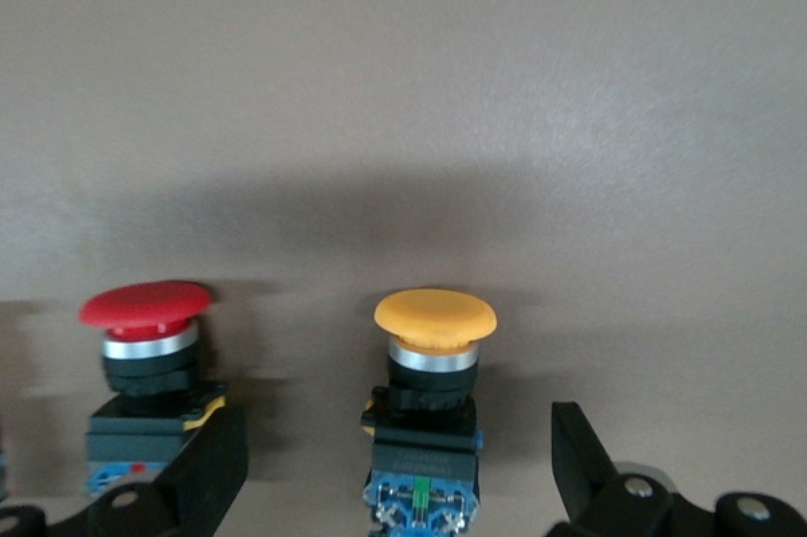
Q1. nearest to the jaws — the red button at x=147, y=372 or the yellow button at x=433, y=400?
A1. The yellow button

